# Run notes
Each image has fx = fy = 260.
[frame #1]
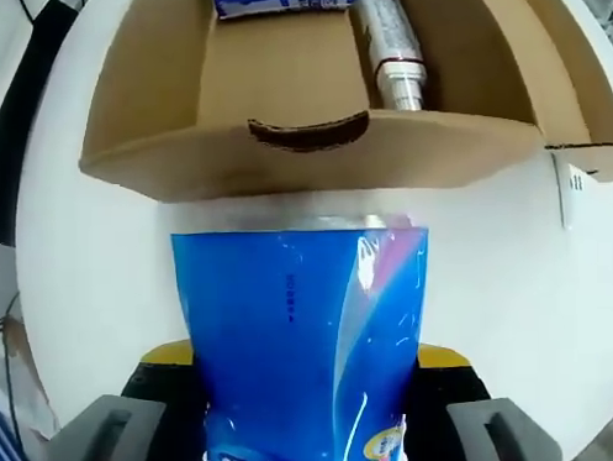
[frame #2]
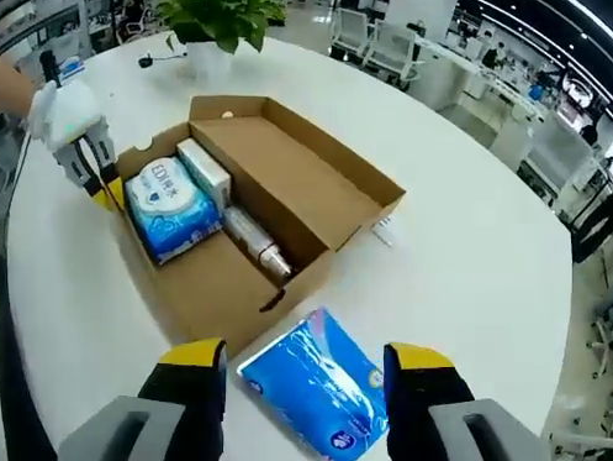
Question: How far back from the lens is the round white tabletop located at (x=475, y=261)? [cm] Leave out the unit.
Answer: 38.4

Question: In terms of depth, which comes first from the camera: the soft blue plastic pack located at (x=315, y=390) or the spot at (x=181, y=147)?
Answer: soft blue plastic pack located at (x=315, y=390)

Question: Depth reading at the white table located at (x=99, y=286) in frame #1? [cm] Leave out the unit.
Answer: 15.2

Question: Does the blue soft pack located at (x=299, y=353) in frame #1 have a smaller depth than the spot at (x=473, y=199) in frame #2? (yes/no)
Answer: yes

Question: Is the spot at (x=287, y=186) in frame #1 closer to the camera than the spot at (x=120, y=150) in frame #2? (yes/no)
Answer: yes

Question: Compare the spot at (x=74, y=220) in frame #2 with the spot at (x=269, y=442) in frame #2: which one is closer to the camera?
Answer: spot at (x=269, y=442) in frame #2

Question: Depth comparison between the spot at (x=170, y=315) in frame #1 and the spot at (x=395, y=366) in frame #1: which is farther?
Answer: spot at (x=170, y=315) in frame #1

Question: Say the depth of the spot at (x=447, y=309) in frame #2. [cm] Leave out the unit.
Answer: 32.2

